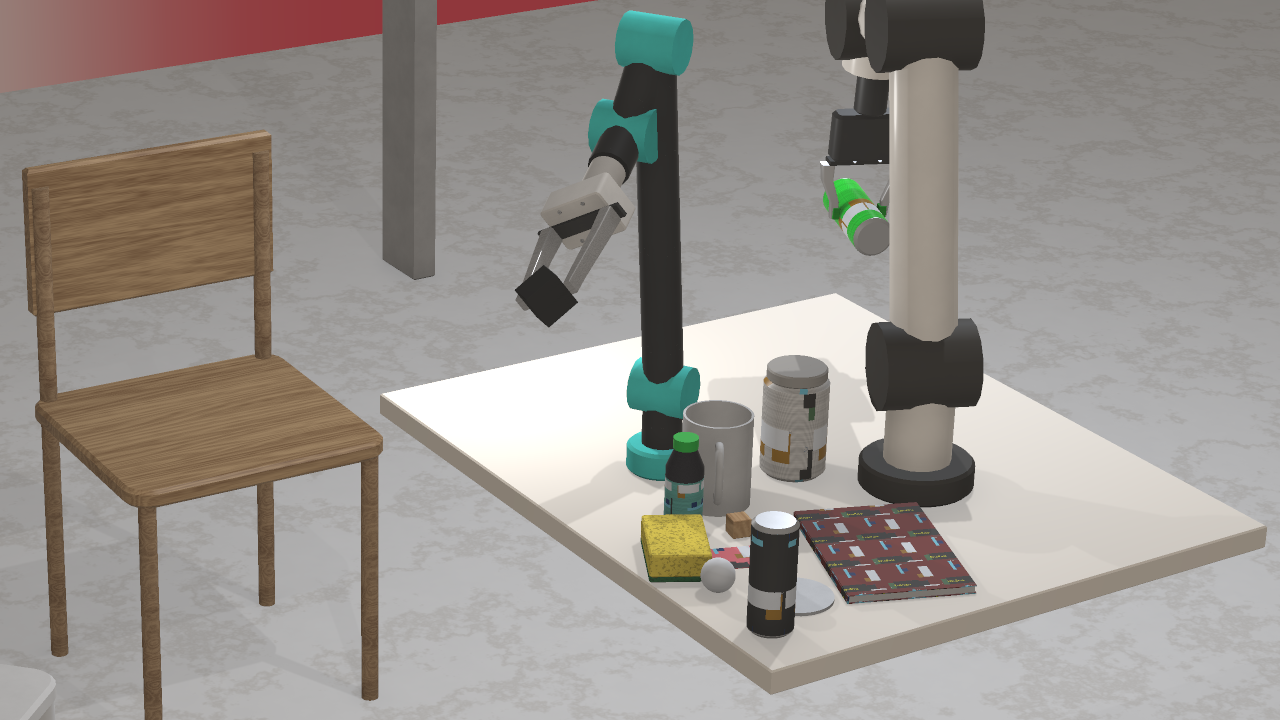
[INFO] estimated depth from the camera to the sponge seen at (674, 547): 365 cm.
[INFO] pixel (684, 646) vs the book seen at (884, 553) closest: The book seen at (884, 553).
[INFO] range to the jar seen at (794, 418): 387 cm.
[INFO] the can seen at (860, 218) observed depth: 407 cm.
